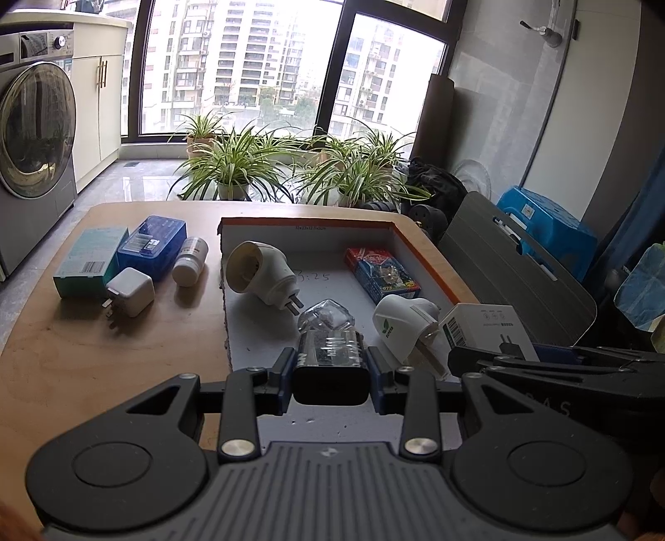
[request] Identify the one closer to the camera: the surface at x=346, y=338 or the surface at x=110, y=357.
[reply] the surface at x=346, y=338
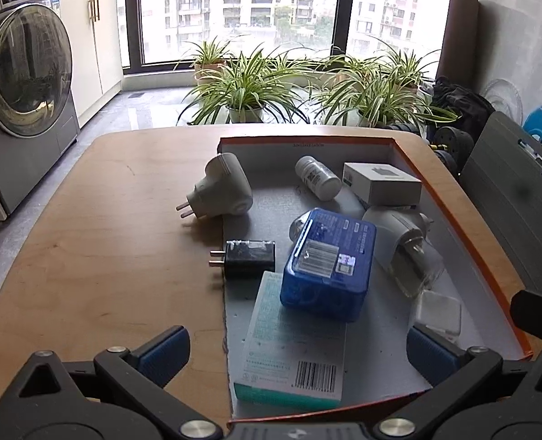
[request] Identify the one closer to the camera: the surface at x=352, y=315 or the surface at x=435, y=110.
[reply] the surface at x=352, y=315
